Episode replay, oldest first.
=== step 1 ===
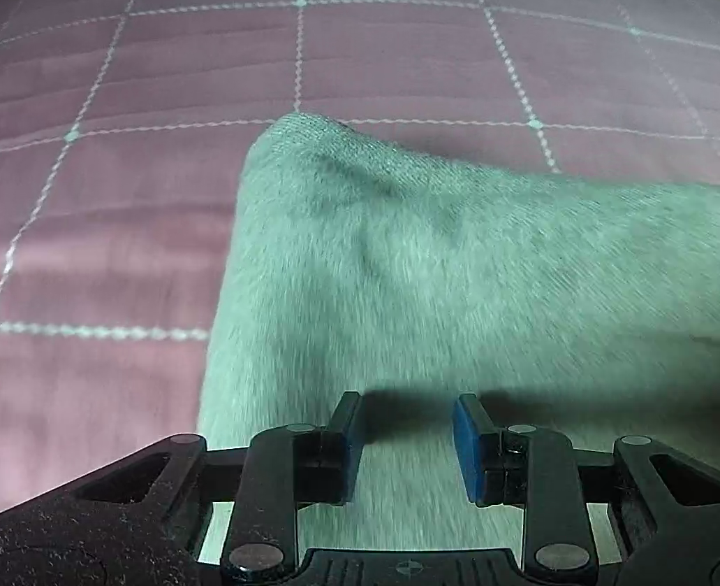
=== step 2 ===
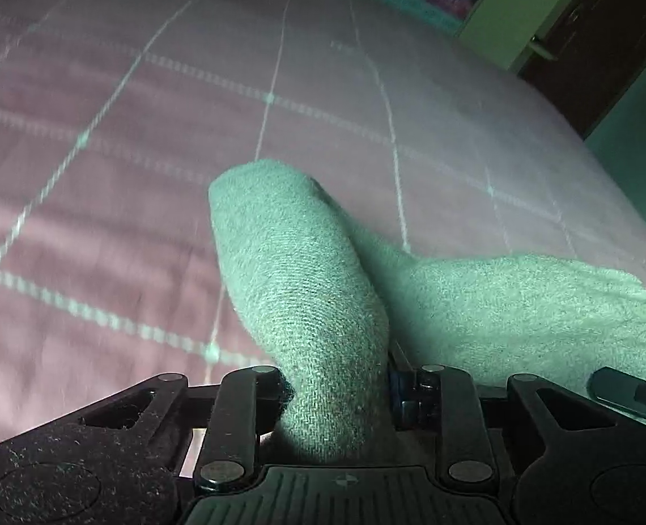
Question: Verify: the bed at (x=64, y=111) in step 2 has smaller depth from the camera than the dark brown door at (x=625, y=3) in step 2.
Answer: Yes.

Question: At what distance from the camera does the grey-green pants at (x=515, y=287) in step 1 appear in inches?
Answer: 7.7in.

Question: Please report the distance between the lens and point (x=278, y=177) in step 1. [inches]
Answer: 8.4in.

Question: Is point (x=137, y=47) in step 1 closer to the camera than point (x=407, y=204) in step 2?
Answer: Yes.

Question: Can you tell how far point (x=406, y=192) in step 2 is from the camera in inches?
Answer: 18.3in.

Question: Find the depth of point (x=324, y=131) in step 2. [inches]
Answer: 18.5in.

